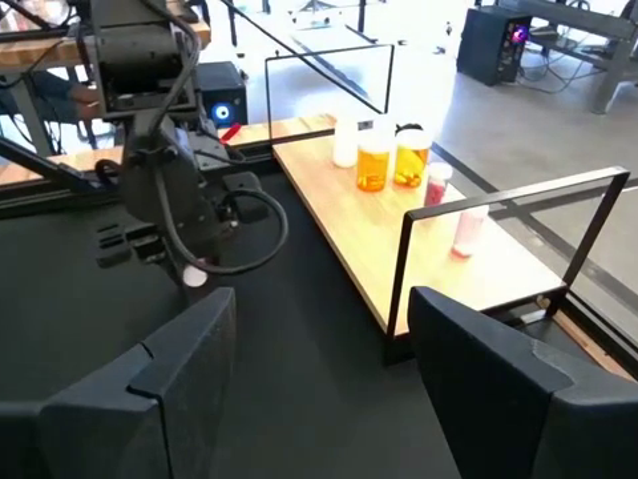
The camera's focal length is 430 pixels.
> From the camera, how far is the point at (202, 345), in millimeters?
77 mm
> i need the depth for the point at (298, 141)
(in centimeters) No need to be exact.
70 cm
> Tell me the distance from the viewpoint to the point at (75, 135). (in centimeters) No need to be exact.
202 cm
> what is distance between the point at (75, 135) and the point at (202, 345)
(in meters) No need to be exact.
2.33 m
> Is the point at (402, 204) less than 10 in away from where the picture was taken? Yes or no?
No
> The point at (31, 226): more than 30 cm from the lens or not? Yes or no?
Yes
